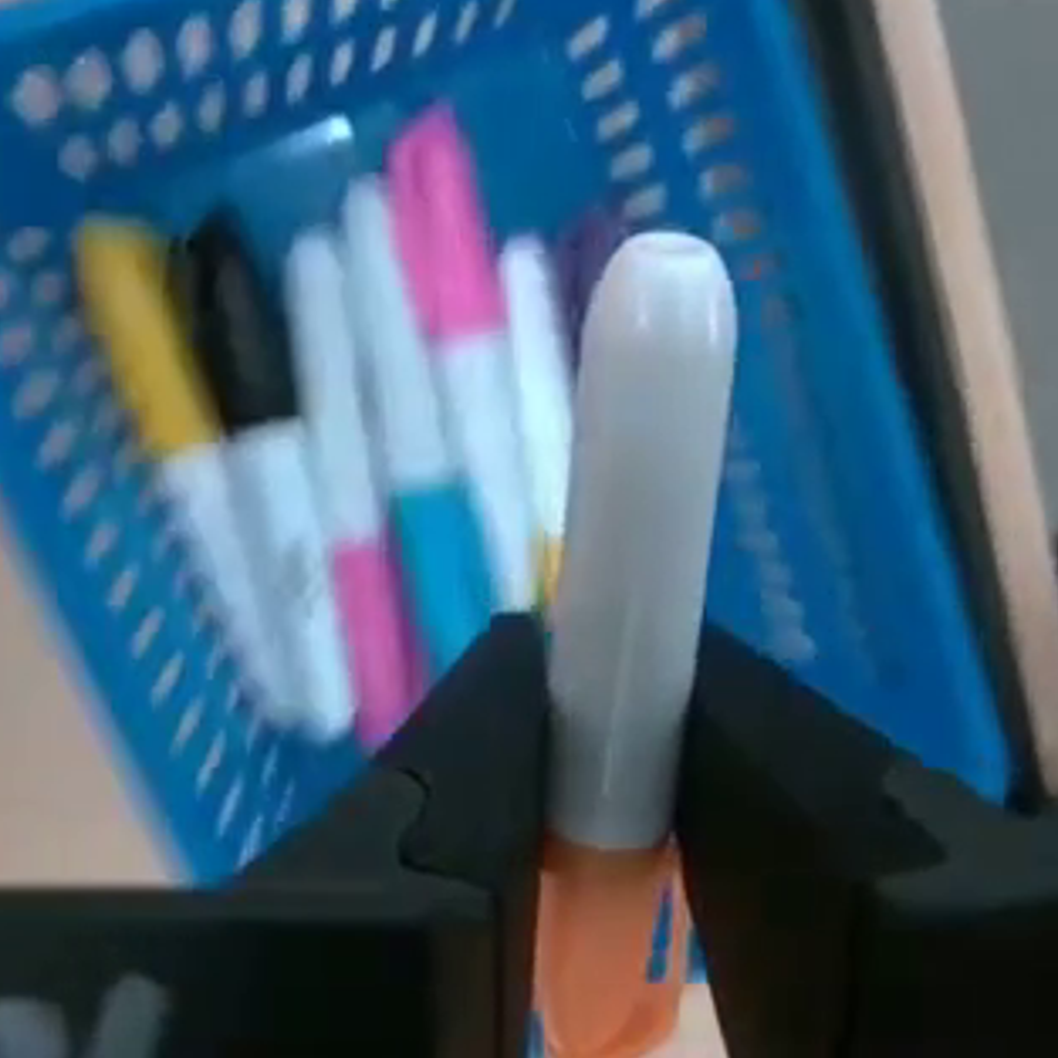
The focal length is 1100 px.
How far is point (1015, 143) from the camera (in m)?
1.171
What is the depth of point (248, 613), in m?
0.180
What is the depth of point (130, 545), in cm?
15.6
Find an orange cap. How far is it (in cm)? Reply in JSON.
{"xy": [606, 1012], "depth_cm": 9.3}
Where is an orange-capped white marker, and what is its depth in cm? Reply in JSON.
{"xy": [660, 336], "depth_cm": 7.4}
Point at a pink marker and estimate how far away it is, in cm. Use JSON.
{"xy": [441, 224], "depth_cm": 17.9}
